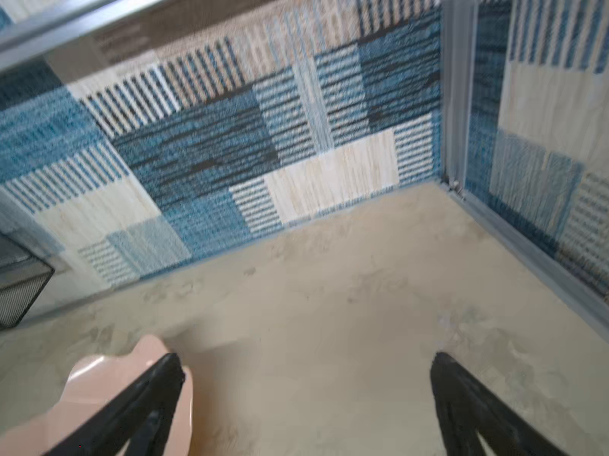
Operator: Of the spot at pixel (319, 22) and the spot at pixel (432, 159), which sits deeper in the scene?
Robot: the spot at pixel (432, 159)
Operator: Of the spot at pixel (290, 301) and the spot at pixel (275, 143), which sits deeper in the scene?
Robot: the spot at pixel (275, 143)
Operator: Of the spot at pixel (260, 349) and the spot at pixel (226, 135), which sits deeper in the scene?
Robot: the spot at pixel (226, 135)
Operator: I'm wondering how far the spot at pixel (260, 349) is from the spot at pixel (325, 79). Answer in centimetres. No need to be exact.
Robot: 39 cm
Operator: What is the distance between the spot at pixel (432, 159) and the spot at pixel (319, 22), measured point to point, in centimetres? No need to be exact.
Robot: 31 cm
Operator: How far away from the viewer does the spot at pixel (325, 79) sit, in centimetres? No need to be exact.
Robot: 41 cm
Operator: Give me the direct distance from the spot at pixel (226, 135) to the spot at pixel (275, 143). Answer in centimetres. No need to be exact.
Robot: 8 cm
